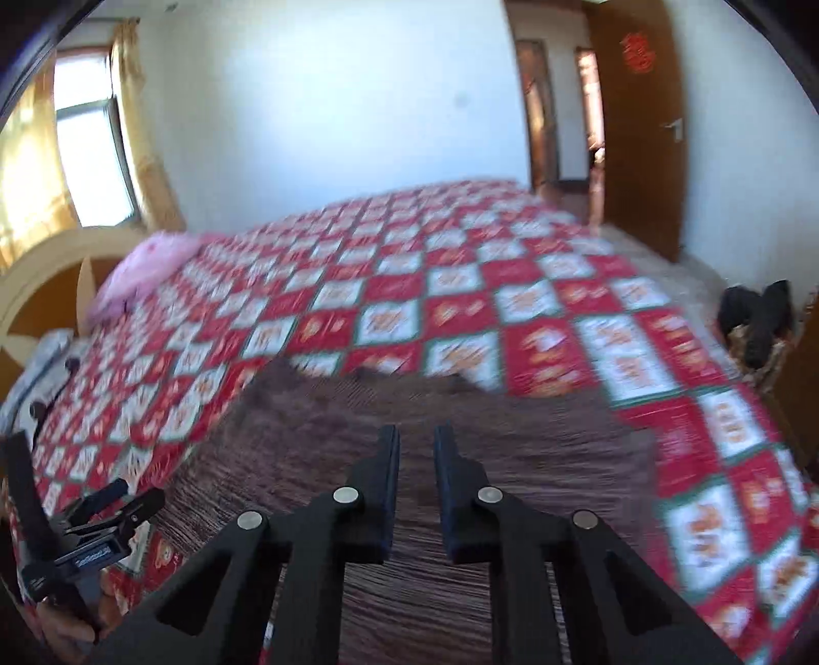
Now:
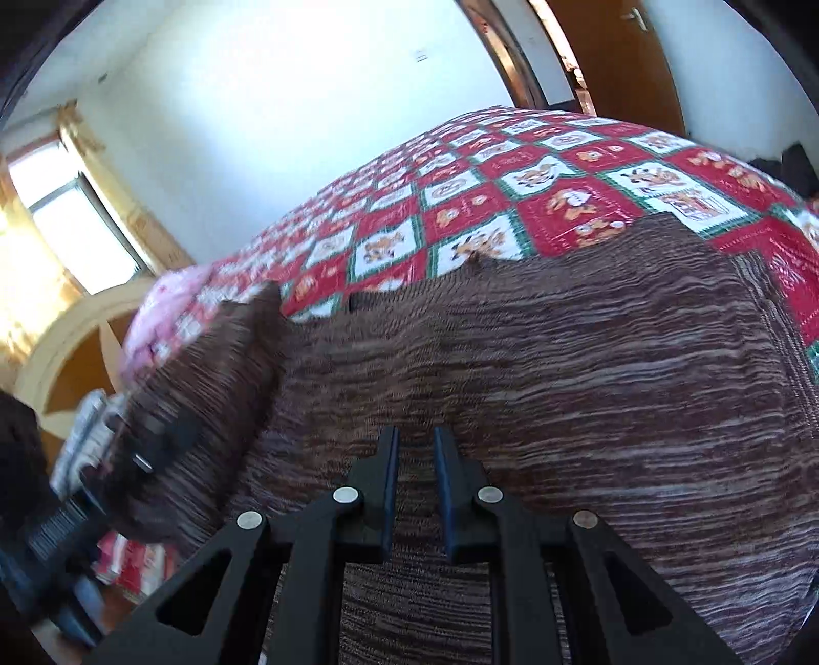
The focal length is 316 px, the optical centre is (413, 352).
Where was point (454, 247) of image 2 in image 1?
[445, 350]
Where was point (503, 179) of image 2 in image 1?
[499, 292]
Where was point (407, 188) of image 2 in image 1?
[415, 258]
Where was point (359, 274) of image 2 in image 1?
[362, 341]
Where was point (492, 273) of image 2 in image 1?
[464, 397]
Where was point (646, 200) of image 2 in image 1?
[598, 361]
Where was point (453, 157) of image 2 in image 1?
[461, 240]
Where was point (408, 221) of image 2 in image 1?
[412, 303]
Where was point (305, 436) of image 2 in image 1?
[317, 471]
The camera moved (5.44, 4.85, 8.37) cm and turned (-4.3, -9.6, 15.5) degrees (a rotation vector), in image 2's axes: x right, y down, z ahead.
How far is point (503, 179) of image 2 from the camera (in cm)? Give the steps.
In image 1: (499, 292)
Lens distortion: too large to triangulate
Depth ≈ 31.7 cm
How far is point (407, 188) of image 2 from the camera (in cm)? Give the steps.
In image 1: (415, 258)
Lens distortion: too large to triangulate
Depth ≈ 47.7 cm
